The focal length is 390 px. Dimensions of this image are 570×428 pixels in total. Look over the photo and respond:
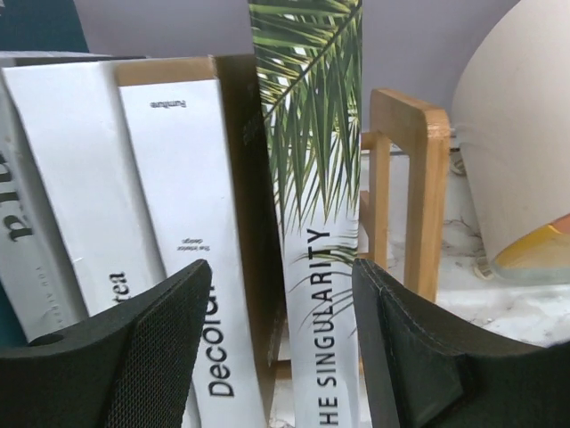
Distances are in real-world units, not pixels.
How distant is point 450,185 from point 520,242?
0.606ft

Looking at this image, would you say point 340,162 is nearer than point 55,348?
No

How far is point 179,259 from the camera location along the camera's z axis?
0.614ft

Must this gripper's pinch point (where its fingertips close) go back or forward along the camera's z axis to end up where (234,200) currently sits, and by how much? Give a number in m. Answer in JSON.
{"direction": "forward", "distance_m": 0.022}

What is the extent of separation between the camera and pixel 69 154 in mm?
171

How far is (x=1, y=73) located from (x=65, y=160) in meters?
0.04

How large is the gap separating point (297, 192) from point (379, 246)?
0.21m

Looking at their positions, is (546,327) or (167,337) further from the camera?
(546,327)

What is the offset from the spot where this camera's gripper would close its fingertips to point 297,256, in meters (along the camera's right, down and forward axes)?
(0.008, -0.001, 0.026)

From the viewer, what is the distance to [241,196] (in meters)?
0.18

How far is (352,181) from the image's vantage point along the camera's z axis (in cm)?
16.1

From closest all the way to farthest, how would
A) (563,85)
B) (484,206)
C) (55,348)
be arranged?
(55,348)
(563,85)
(484,206)

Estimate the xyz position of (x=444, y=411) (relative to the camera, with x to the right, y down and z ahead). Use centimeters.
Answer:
(2.5, 3.1, 6.0)

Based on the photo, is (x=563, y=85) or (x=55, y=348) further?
(x=563, y=85)

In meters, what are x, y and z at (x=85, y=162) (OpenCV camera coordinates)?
(-0.088, -0.022, 0.172)

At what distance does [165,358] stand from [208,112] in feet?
0.32

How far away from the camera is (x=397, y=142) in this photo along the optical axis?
251 millimetres

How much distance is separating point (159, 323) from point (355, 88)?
10.7 cm

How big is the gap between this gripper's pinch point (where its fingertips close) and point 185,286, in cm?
4.4

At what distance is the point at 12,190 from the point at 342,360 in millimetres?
181

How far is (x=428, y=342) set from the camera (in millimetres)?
69

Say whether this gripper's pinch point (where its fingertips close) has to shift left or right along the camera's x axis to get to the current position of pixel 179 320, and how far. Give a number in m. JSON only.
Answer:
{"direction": "left", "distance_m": 0.027}

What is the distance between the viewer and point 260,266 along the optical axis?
0.21 meters

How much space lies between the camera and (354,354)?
0.647 feet

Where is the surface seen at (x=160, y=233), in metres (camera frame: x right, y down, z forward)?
(-0.058, 0.009, 0.183)

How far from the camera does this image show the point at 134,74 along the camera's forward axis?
15.8 cm

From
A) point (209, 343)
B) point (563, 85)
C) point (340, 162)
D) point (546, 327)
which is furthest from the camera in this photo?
point (546, 327)
